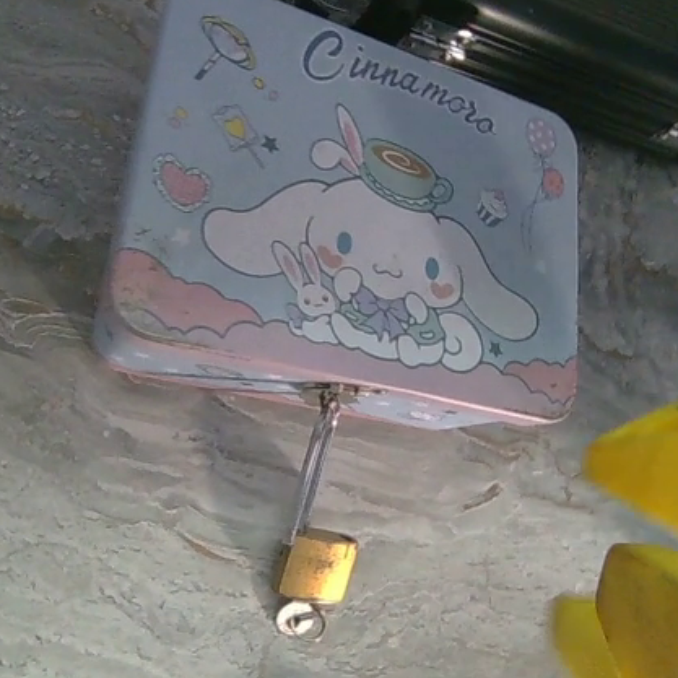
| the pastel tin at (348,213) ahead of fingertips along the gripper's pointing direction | 0.145 m |
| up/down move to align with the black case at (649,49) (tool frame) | Up: 0.069 m |
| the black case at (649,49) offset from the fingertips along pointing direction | 0.276 m |
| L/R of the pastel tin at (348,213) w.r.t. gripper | Right |
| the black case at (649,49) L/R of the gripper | Right |
